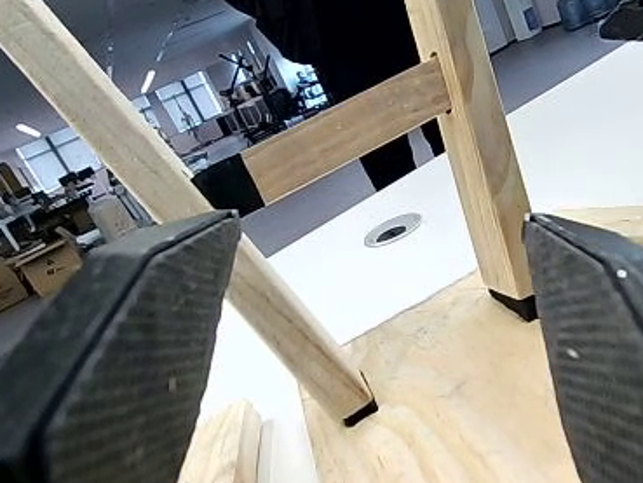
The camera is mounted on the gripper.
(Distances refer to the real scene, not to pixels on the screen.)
The spot at column 492, row 358 and the spot at column 476, row 187 sit about 7.4 cm from each other.
The spot at column 537, row 428 and the spot at column 612, row 455 sit about 11.5 cm from each other.
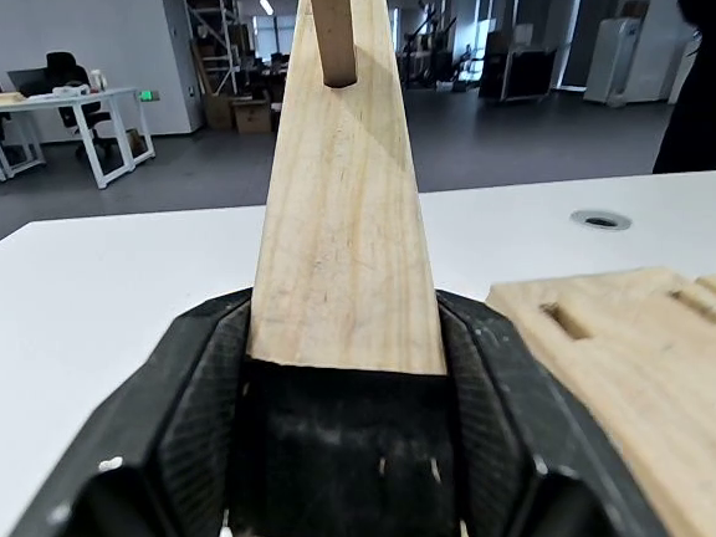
The spot at column 298, row 531 and the spot at column 674, row 317 sit about 25.8 cm from each other.
The spot at column 675, row 458 and the spot at column 399, row 301 sit about 15.1 cm from each other.
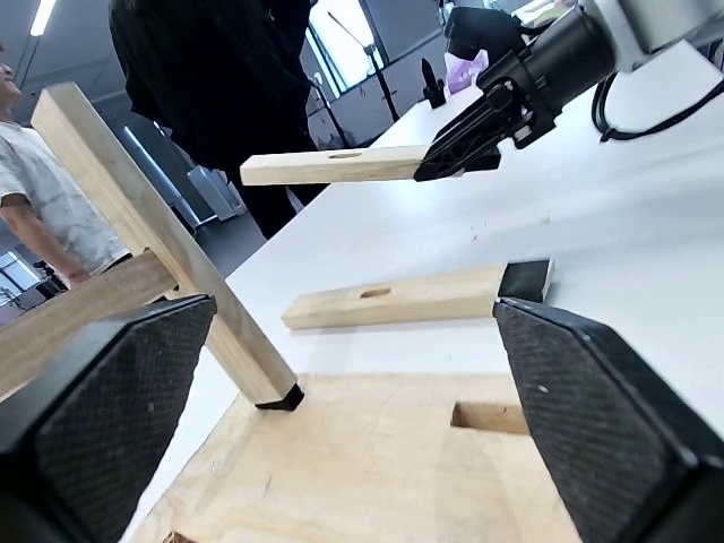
The spot at column 531, row 70 and the spot at column 355, row 419 sit about 24.3 cm from each other.
The spot at column 316, row 487 and the spot at column 241, row 464 sit about 5.6 cm from each other.
